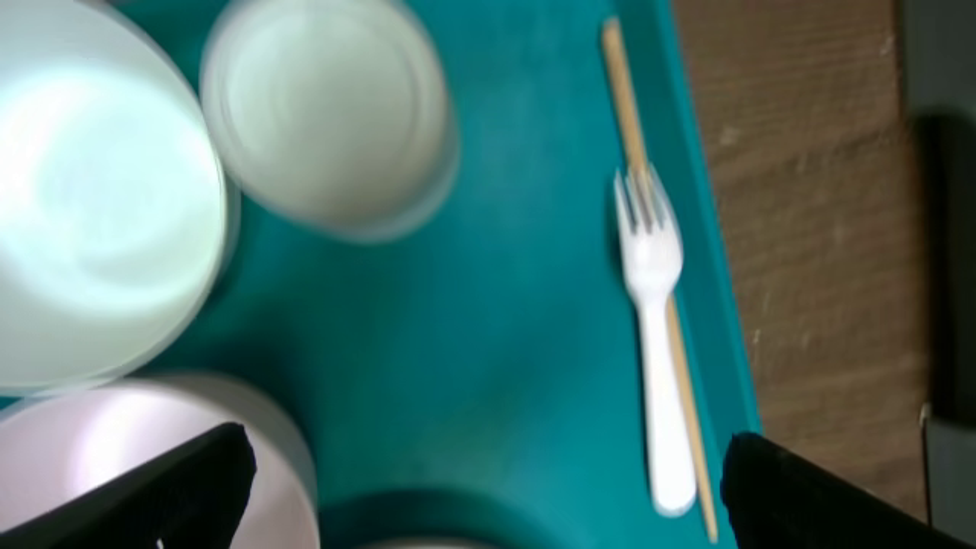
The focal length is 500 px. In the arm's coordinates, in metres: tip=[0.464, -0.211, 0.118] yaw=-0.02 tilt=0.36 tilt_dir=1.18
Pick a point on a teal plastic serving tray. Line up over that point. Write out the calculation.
Teal plastic serving tray: pixel (438, 345)
Going straight down, the gripper lands at: (451, 320)
Error right in the image ≈ -0.005 m
Error up in the image ≈ -0.011 m
Image right, in the arm's axes = (cos(yaw), sin(yaw)) = (cos(-0.02), sin(-0.02)) = (1.000, -0.020)
Image up, in the arm's axes = (-sin(yaw), cos(yaw)) = (0.020, 1.000)
Move = error right * image right + error up * image up = -0.005 * (1.000, -0.020) + (-0.011) * (0.020, 1.000) = (-0.005, -0.011) m
Goal = tip + move = (0.464, -0.211) + (-0.005, -0.011) = (0.459, -0.222) m
Distance to move = sqrt((-0.005)^2 + (-0.011)^2) = 0.012 m
Lined up before moving (within 0.02 m)? 0.012 < 0.02, so yes
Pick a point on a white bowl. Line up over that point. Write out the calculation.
White bowl: pixel (80, 436)
Going straight down, the gripper lands at: (451, 320)
Error right in the image ≈ -0.143 m
Error up in the image ≈ -0.041 m
Image right, in the arm's axes = (cos(yaw), sin(yaw)) = (cos(-0.02), sin(-0.02)) = (1.000, -0.020)
Image up, in the arm's axes = (-sin(yaw), cos(yaw)) = (0.020, 1.000)
Move = error right * image right + error up * image up = -0.143 * (1.000, -0.020) + (-0.041) * (0.020, 1.000) = (-0.144, -0.038) m
Goal = tip + move = (0.464, -0.211) + (-0.144, -0.038) = (0.320, -0.249) m
Distance to move = sqrt((-0.144)^2 + (-0.038)^2) = 0.149 m
Lined up before moving (within 0.02 m)? 0.149 >= 0.02, so no
